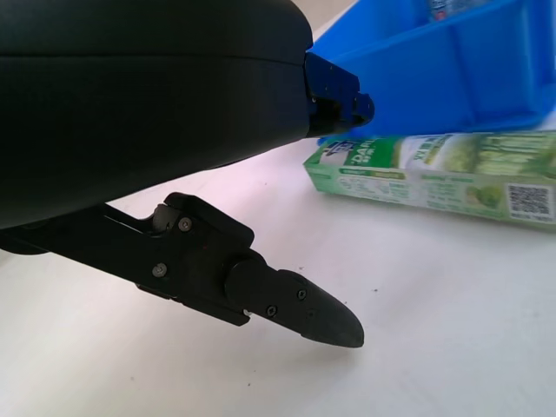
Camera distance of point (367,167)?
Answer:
17.6 cm.
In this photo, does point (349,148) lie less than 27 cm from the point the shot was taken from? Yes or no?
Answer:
Yes.
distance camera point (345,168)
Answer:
18.8 cm.
